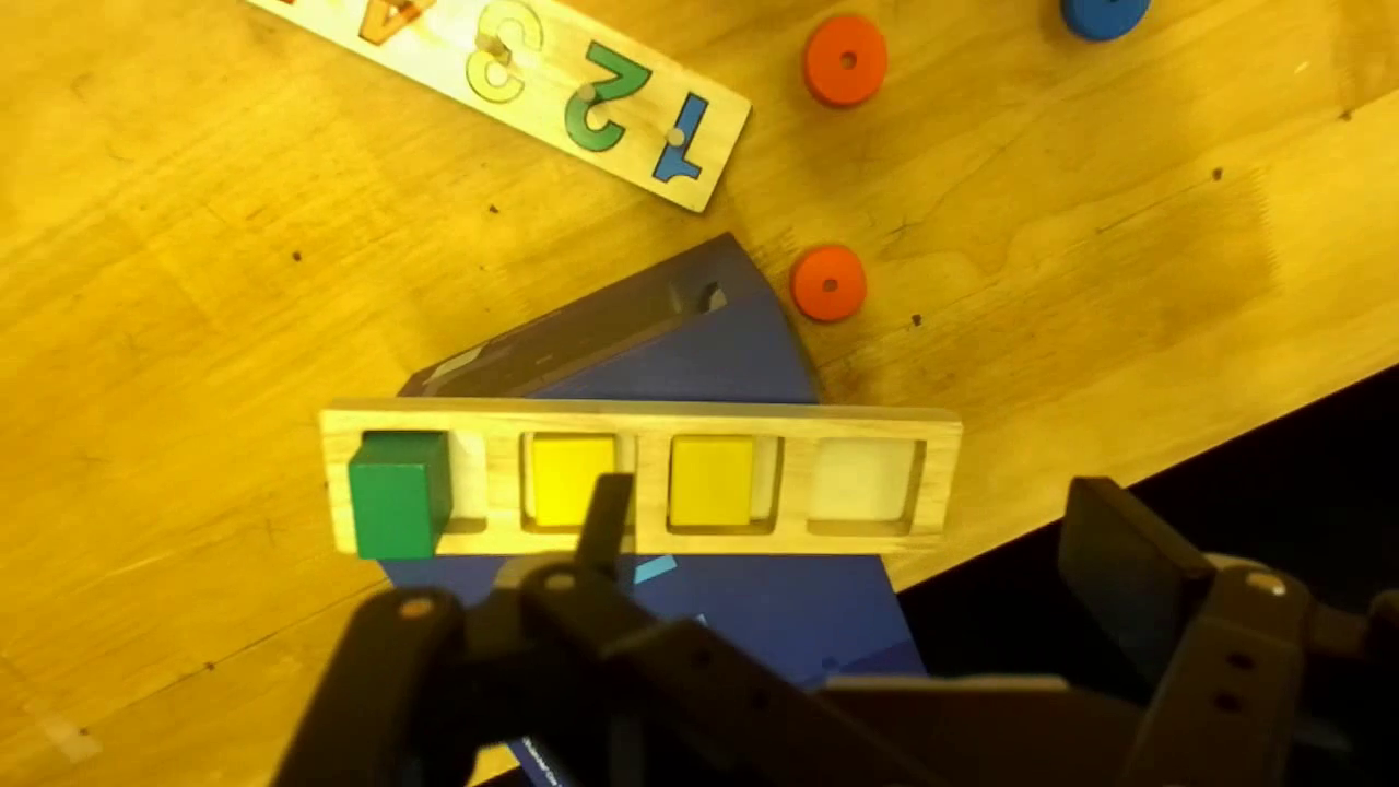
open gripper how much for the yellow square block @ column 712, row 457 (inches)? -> 1.1 in
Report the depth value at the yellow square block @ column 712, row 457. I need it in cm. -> 27.8 cm
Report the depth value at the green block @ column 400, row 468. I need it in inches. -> 9.6 in
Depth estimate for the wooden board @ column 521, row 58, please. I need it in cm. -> 33.4 cm
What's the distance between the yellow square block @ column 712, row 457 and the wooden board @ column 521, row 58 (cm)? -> 18.9 cm
